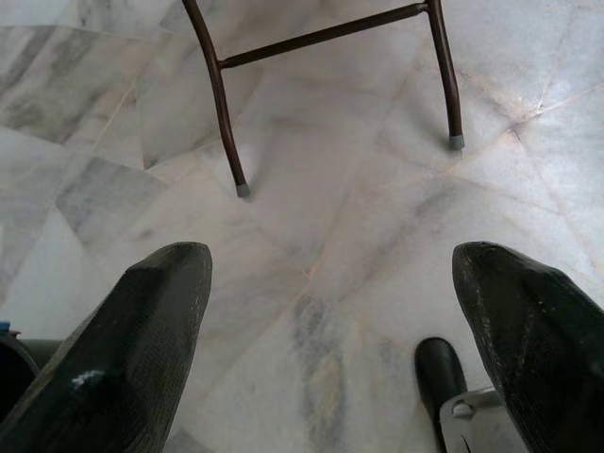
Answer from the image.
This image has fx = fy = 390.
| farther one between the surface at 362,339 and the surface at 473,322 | surface at 362,339 |
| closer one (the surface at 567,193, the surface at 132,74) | surface at 567,193 |
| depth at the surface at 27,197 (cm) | 92.2 |
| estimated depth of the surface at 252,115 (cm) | 81.9 |
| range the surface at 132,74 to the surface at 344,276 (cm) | 70.6 |
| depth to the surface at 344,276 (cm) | 68.3 |
